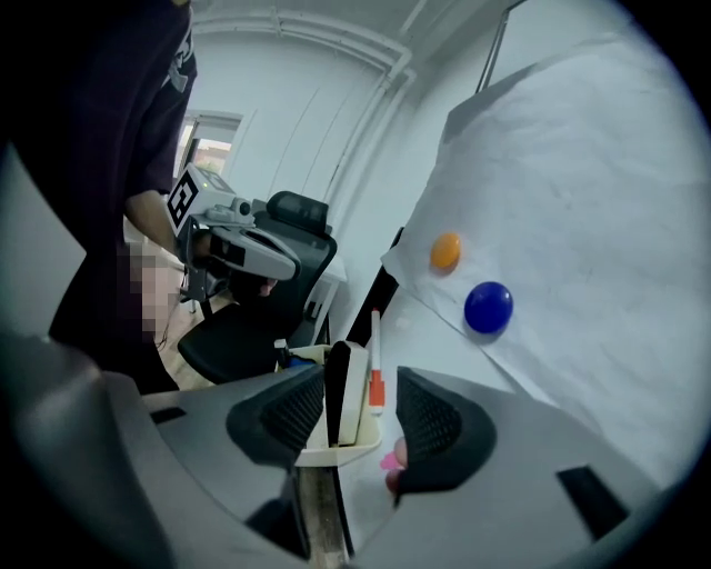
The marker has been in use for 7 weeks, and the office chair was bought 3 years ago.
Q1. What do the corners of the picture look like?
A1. Dark, nearly black

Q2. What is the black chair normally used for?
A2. Sitting on

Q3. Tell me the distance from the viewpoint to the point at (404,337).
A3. 15.0 centimeters or so.

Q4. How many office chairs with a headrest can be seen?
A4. Just one

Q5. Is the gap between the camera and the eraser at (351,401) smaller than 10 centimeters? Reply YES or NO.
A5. NO

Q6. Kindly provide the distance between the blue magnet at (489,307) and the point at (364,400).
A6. About 15.3 centimeters.

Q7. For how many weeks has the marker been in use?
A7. The marker has been in use for 7 weeks.

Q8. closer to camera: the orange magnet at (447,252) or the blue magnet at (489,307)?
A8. The blue magnet is closer to the camera.

